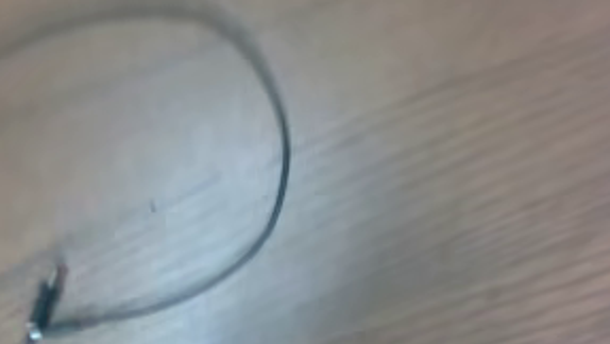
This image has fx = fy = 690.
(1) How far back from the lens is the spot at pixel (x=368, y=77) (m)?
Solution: 0.464 m
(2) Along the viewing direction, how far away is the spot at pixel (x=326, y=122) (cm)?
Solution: 45.8 cm
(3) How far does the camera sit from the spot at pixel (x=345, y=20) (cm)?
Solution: 47.0 cm
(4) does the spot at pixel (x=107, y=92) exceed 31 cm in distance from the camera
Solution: yes
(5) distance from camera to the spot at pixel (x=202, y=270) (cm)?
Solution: 43.9 cm
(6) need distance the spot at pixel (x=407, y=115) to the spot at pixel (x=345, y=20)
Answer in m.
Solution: 0.076 m
